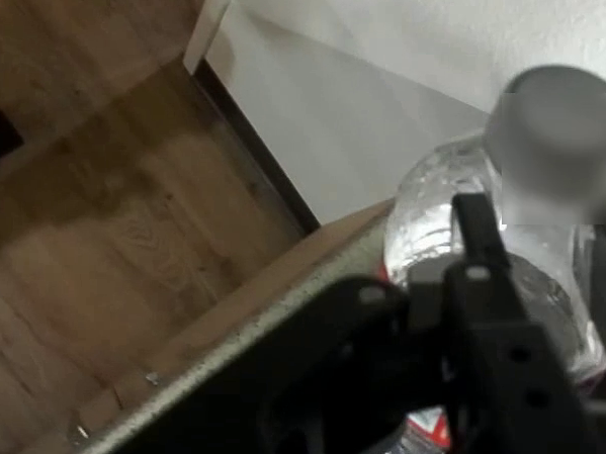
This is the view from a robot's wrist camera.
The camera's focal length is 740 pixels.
Along the viewing direction, how far away is point (x=323, y=19)?
(A) 55.3 centimetres (B) 166.6 centimetres (C) 289.0 centimetres (D) 96.0 centimetres
(D)
I'd like to know which is nearer the camera: point (x=387, y=157) or point (x=81, y=407).
(A) point (x=81, y=407) (B) point (x=387, y=157)
(B)
What depth would a depth sensor at the camera report for point (x=18, y=219)?
(A) 144.3 centimetres (B) 208.5 centimetres
(A)
Which has more distance from the camera: point (x=427, y=87) or point (x=528, y=413)?
(A) point (x=528, y=413) (B) point (x=427, y=87)
(B)
